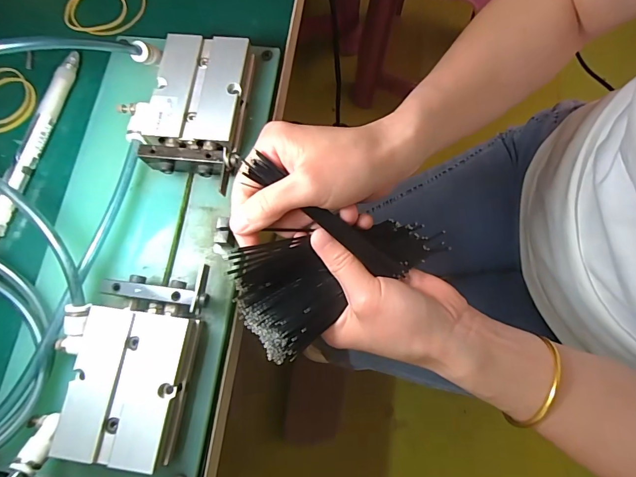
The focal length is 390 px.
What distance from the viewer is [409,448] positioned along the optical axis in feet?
3.045

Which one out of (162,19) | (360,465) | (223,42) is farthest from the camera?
(360,465)

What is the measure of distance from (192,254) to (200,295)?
35mm

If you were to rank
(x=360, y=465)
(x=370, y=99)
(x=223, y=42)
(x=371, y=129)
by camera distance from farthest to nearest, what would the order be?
(x=370, y=99) > (x=360, y=465) > (x=223, y=42) > (x=371, y=129)

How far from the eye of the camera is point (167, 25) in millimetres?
290

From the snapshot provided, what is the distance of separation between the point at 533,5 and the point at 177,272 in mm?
297

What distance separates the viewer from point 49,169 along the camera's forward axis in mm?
277

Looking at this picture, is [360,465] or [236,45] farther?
[360,465]

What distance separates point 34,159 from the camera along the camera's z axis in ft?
0.893

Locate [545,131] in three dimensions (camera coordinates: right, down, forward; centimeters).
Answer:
(26.3, -12.3, 42.6)

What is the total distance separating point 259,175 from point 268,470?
2.703 ft

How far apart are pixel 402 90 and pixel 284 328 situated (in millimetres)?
858

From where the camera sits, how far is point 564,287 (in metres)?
0.337

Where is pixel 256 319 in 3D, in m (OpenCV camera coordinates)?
(-0.035, 0.046, 0.229)

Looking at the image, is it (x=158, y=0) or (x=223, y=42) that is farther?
(x=158, y=0)

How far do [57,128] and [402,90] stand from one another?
81.9 centimetres

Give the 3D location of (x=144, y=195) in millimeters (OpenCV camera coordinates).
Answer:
(-109, -28, 252)

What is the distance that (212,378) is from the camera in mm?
228

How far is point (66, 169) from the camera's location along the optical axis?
0.887 feet

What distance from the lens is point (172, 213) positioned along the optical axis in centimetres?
25.1

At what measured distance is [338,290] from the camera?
23.9cm

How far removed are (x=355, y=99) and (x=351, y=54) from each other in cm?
15.3
